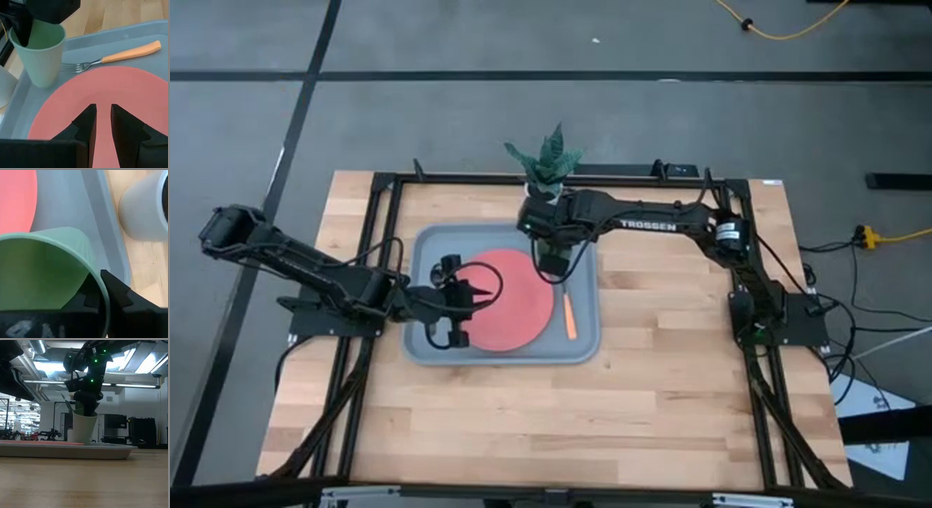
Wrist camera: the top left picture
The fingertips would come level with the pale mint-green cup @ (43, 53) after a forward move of 12.0 cm.
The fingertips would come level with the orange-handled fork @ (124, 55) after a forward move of 19.7 cm.
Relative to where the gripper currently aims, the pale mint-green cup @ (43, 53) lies 7.5 cm to the left and 2.4 cm up.
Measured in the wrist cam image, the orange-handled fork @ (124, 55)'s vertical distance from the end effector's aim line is 1.0 cm up.
